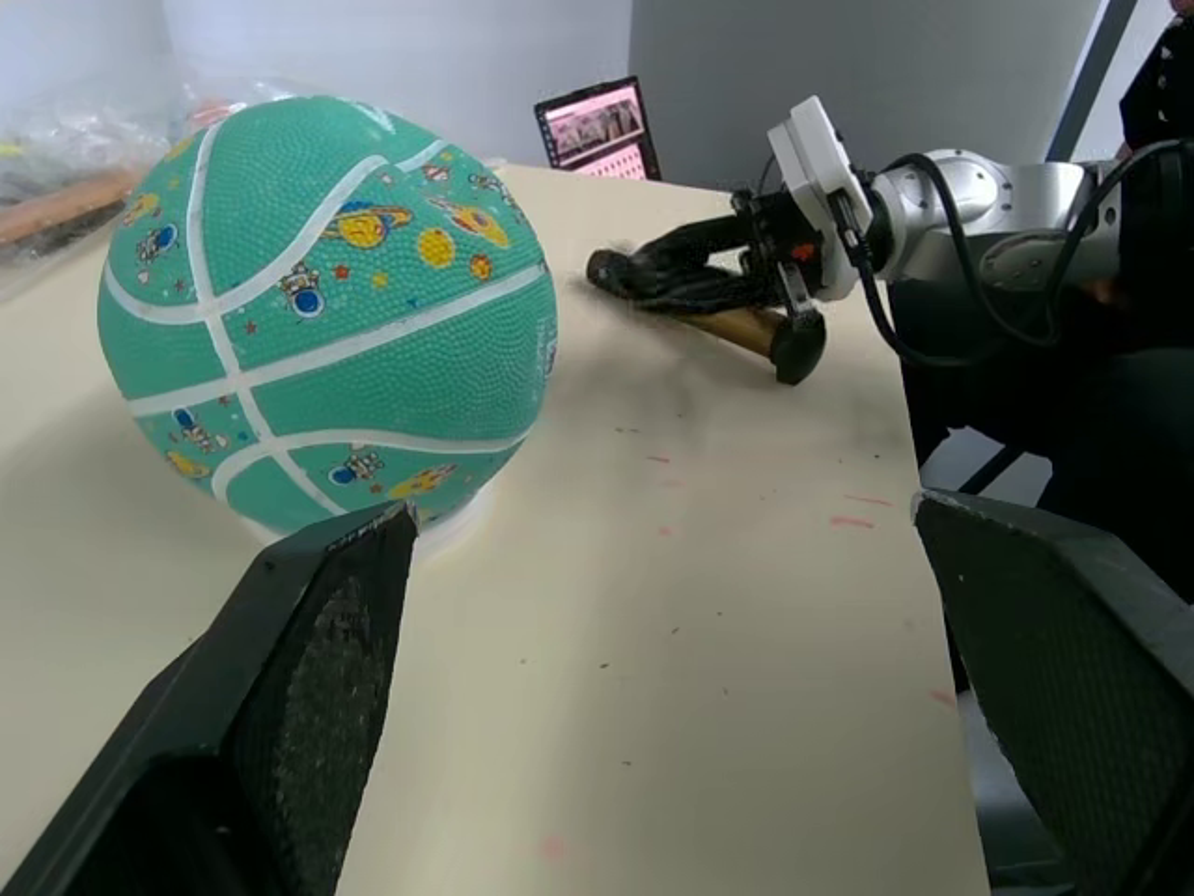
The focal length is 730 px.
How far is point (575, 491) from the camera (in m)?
0.35
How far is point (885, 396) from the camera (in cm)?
44.6
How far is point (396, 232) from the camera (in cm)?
22.8
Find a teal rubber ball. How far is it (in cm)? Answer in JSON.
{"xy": [327, 316], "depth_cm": 21.8}
